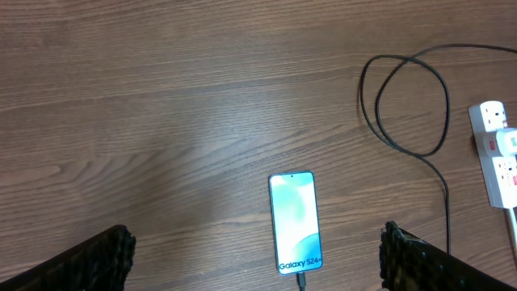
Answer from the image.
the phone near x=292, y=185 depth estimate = 42.4 centimeters
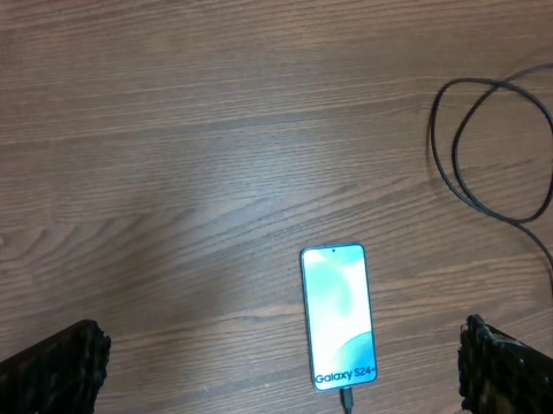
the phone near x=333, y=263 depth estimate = 42.4 centimeters
